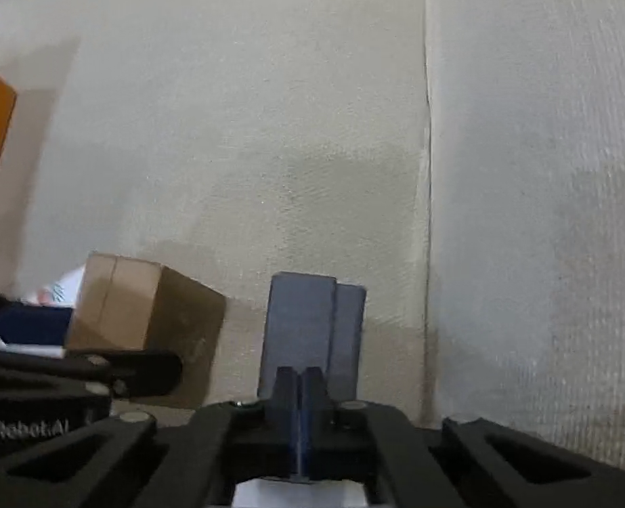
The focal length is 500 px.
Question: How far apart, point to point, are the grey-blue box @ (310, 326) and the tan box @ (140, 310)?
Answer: Straight line: 0.096 metres.

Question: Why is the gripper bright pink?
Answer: It isn't pink; it's black.

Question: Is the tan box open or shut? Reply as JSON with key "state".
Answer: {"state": "shut"}

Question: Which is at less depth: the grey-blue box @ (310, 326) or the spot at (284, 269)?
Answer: It looks like the grey-blue box @ (310, 326) is nearer.

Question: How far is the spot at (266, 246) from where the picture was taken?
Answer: 0.270 metres, roughly.

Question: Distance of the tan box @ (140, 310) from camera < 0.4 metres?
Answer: Yes

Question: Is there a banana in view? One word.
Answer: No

